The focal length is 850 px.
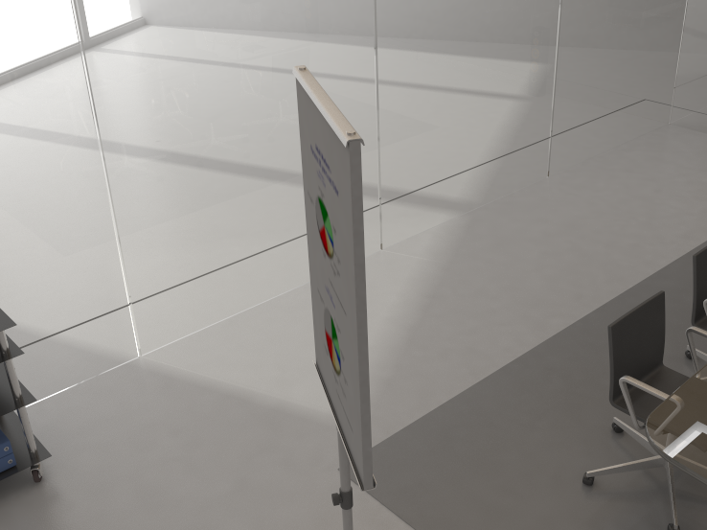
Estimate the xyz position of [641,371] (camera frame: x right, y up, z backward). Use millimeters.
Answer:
(1300, -480, -3802)

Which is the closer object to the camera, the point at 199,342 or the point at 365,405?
the point at 365,405

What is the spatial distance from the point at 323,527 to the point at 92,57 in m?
2.46

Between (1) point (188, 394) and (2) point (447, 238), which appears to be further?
(2) point (447, 238)

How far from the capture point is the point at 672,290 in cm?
533

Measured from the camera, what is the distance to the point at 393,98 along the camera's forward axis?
5548 millimetres

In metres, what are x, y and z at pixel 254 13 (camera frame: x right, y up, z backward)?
(-0.54, 1.37, -4.64)

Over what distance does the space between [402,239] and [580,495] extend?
2676mm

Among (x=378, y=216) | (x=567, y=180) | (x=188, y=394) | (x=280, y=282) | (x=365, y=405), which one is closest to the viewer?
(x=365, y=405)

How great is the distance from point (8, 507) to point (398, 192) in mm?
3163

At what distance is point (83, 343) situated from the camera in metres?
4.65

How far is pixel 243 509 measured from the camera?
12.5 feet

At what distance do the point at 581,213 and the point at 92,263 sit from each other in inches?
144

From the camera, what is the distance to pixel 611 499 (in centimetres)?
376

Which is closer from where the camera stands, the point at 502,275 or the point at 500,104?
the point at 502,275

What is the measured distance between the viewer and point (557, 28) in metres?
6.43

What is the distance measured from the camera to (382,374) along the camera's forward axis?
4.68 m

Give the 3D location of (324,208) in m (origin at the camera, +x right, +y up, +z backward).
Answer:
(-0.08, 0.16, -2.38)

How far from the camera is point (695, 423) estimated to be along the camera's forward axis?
3.10 meters

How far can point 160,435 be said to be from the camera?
4.30 metres

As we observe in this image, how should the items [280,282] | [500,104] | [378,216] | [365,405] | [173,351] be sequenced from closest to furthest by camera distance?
1. [365,405]
2. [173,351]
3. [280,282]
4. [378,216]
5. [500,104]

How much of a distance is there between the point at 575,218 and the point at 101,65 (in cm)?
366

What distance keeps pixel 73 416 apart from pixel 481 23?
367cm
